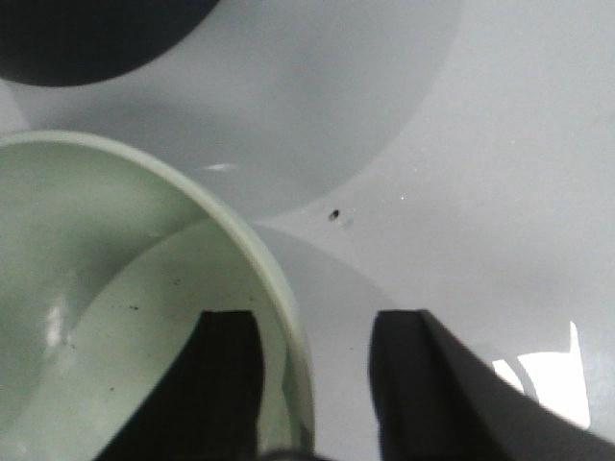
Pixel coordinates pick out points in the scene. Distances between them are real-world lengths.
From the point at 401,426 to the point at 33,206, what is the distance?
4.96 inches

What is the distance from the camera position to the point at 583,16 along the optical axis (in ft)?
0.479

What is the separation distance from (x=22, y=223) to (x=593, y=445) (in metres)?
0.157

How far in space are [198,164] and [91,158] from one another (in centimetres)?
5.0

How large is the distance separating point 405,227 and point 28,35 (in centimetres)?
12.5

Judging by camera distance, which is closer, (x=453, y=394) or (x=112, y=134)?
(x=453, y=394)

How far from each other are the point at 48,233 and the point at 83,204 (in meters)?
0.019

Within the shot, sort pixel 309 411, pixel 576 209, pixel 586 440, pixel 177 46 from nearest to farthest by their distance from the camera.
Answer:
pixel 586 440
pixel 309 411
pixel 576 209
pixel 177 46

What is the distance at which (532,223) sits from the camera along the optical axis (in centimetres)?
15.1

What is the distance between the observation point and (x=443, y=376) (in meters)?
0.088

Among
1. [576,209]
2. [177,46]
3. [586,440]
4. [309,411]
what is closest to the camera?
[586,440]

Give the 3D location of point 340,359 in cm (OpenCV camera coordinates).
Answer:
(1.3, 4.9, 16.5)

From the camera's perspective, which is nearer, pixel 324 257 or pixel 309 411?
pixel 309 411

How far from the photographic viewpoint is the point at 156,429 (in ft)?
0.253

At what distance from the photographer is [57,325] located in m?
0.175

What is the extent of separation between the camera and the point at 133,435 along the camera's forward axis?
0.249 feet

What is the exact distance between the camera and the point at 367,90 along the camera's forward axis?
0.160 meters

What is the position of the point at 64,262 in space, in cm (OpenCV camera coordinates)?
(-8.4, 1.5, 16.8)

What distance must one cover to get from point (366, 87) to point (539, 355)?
0.103 meters

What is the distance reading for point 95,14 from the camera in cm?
13.1

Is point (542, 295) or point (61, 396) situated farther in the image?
point (61, 396)

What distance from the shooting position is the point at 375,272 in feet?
0.530

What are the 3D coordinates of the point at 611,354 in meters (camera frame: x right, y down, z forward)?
(0.095, 0.042, 0.147)
